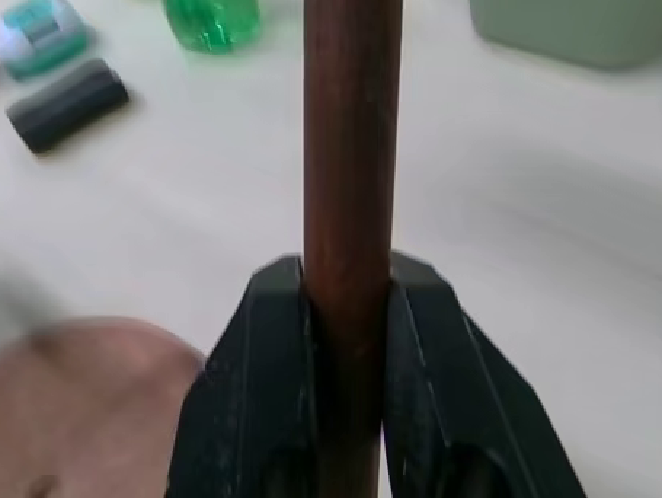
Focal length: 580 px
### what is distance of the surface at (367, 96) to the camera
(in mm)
75 mm

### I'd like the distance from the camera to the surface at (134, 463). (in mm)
216 mm

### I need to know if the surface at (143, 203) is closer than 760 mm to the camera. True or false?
True

